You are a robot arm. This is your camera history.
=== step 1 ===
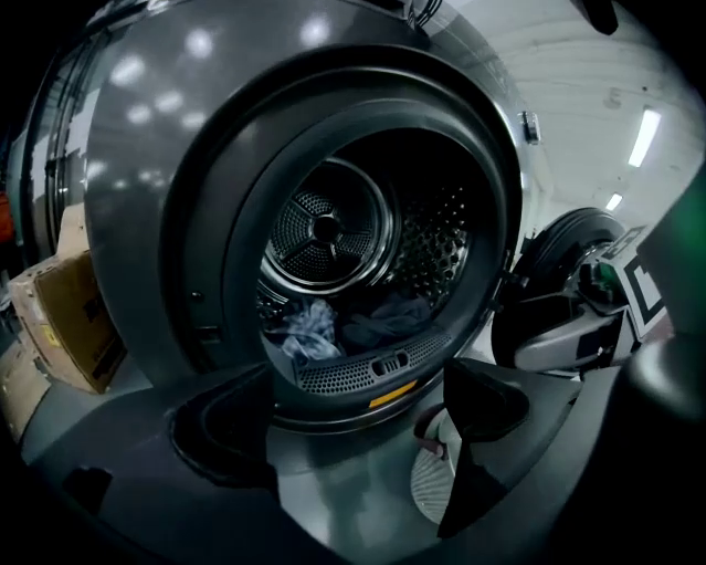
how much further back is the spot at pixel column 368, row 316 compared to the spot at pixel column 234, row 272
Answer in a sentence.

That's about 0.269 m.

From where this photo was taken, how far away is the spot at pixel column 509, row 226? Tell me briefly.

Approximately 0.209 m.

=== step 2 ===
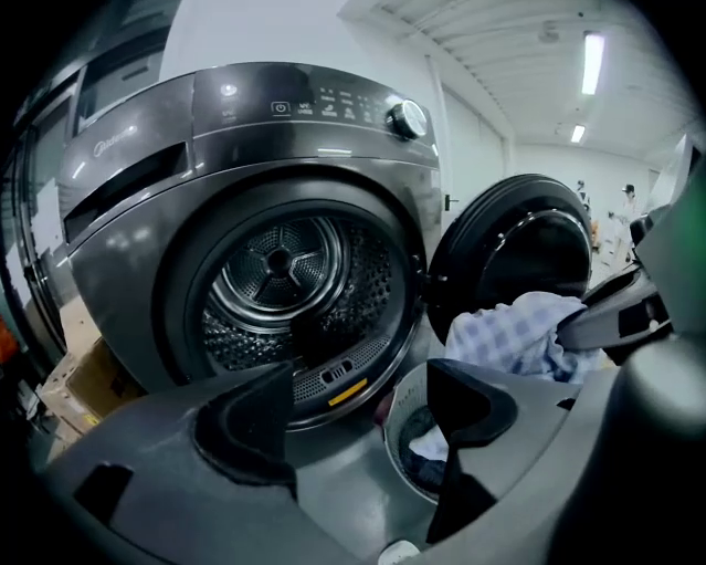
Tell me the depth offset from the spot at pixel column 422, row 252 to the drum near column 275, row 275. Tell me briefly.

Something like 0.322 m.

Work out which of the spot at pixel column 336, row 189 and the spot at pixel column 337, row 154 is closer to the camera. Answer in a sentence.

The closer one is the spot at pixel column 337, row 154.

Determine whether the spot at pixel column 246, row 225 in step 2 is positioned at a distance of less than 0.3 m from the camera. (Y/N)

Y

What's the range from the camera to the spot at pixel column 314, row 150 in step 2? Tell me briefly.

Roughly 0.147 m.

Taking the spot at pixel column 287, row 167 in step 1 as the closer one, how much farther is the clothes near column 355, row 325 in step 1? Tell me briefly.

About 0.261 m further away.

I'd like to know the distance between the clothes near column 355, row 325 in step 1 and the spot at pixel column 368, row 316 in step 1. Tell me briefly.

Looks like 0.038 m.

